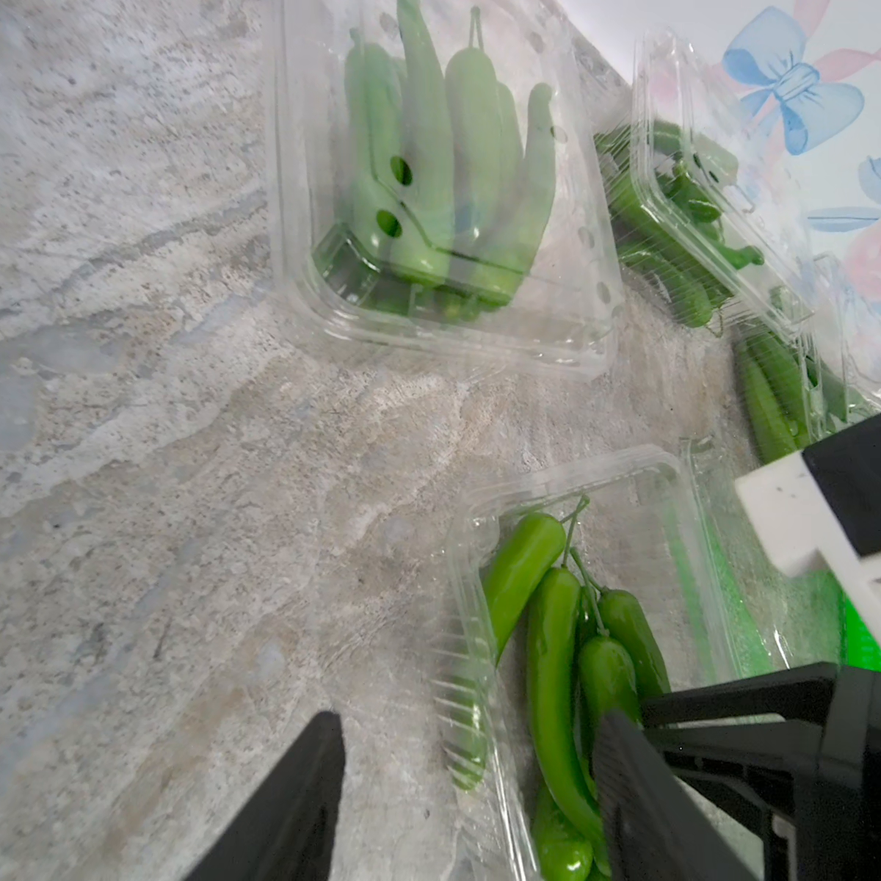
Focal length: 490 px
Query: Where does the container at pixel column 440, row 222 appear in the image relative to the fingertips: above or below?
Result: Above.
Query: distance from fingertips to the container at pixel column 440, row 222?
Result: 15.8 cm.
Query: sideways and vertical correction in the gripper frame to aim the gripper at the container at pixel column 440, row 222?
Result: Left 1.1 cm, up 7.6 cm.
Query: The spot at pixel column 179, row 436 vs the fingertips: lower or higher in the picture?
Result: Higher.
